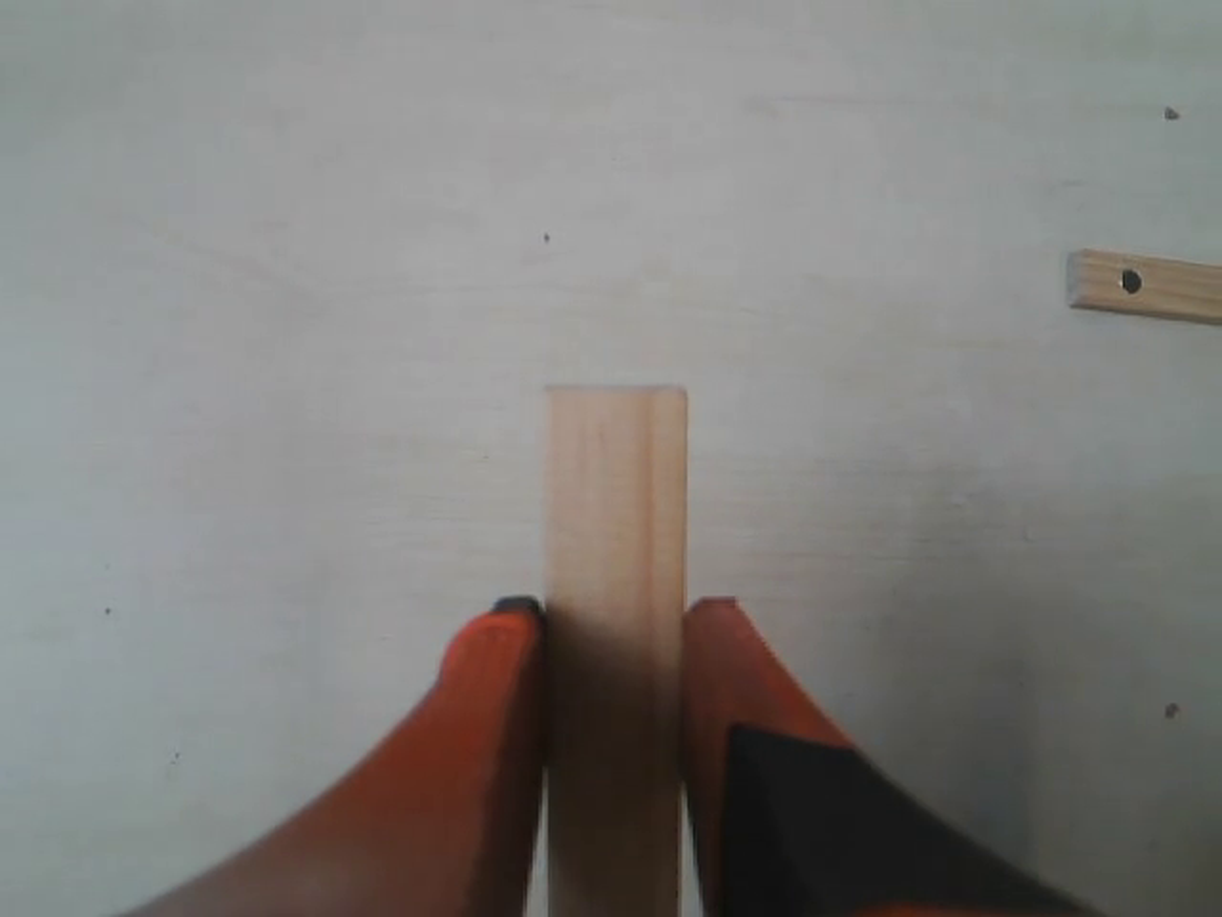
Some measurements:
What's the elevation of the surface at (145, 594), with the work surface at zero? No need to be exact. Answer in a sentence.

Measured up from the work surface, the surface at (145, 594) is at 0 in.

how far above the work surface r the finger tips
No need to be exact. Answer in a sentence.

To bring its tips level with the work surface, the hand must descend 6 in.

